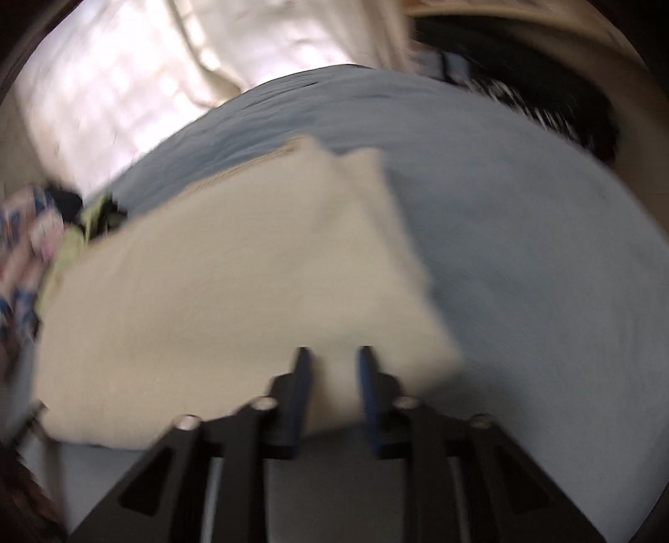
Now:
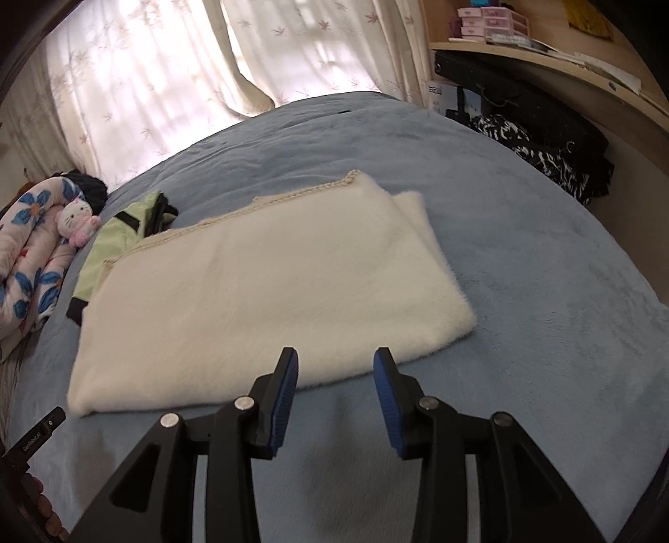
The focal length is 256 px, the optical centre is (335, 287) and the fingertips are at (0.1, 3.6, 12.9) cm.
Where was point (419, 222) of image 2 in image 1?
[371, 186]
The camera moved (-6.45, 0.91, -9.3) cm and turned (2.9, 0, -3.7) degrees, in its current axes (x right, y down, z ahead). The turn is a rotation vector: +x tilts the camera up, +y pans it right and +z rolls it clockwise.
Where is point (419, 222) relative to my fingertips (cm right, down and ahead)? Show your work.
In image 1: (371, 186)
Lens distortion: too large to triangulate
Depth ≈ 28.5 cm
Right of the camera ≈ 10.0 cm
Down from the camera ≈ -7.7 cm
Offset = (right, down, depth) − fingertips = (10.0, -7.7, 28.5) − (0.1, 3.6, 12.9) = (9.9, -11.3, 15.6) cm
Is that point where the fingertips would close? no
